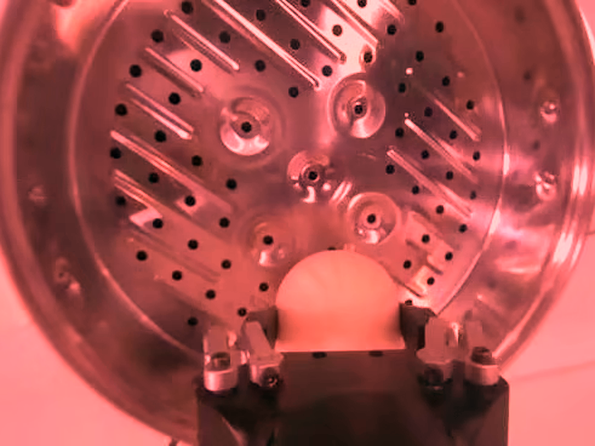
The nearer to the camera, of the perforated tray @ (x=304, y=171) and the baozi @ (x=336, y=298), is the baozi.
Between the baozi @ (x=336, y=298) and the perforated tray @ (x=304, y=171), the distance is 3.4 inches.
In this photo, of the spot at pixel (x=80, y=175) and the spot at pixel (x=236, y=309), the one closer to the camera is the spot at pixel (x=80, y=175).
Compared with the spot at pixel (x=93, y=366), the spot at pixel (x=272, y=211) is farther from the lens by 2.8 inches.
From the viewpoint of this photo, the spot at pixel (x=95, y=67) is 8.8 inches away.
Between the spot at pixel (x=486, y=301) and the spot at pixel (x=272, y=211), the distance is 6.1 inches.
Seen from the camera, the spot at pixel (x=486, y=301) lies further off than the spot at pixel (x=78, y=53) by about 1.7 inches.
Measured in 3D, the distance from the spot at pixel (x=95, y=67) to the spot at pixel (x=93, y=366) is 6.1 inches.
